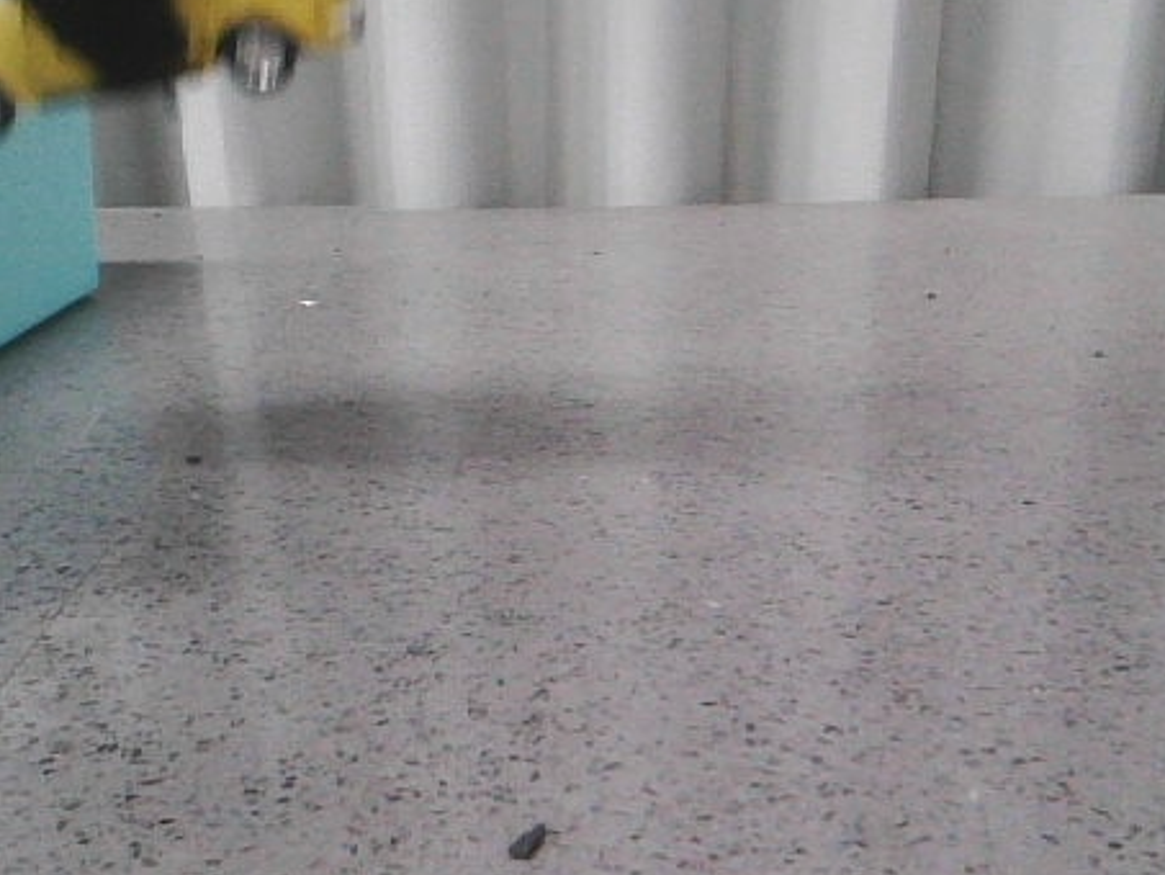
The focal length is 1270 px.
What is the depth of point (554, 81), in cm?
77.8
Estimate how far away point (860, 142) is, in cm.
70.7
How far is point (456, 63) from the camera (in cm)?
70.2
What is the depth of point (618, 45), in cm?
69.2
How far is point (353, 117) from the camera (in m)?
0.788
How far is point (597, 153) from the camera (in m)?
0.740
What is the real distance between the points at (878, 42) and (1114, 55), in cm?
13.1
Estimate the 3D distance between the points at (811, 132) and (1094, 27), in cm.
15.9
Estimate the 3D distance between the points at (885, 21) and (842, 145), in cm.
6.7
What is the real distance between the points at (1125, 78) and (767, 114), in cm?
19.8
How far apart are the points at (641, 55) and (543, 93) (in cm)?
10.4
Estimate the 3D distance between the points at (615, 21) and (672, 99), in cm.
5.1
